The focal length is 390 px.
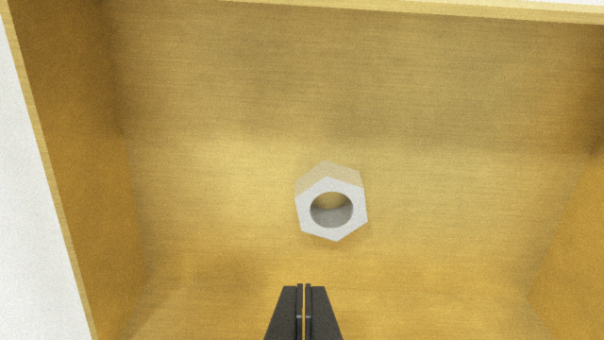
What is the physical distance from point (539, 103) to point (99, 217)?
24.0 cm

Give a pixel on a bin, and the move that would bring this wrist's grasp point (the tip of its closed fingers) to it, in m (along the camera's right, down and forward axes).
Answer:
(293, 90), offset (-0.006, -0.094, 0.053)

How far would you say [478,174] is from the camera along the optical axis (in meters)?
0.229

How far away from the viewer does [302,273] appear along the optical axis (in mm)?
265

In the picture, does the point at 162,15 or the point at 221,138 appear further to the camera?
the point at 221,138

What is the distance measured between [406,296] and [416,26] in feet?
0.585

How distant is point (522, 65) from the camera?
20.0 centimetres

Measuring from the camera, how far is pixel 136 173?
0.230 m

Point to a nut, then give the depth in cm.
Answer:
(334, 217), 23.2 cm

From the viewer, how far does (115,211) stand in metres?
0.213

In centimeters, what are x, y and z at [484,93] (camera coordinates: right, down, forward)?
(9.8, -4.1, 20.7)

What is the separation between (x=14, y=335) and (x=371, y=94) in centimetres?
32.4

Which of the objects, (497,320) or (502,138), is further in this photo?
(497,320)

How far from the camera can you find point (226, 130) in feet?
0.712

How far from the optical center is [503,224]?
9.68 inches

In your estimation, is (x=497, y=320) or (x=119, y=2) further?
(x=497, y=320)

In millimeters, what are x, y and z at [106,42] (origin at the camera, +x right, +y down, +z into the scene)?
(-98, -63, 193)

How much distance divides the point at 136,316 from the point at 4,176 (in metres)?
0.117

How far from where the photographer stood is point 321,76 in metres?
0.203
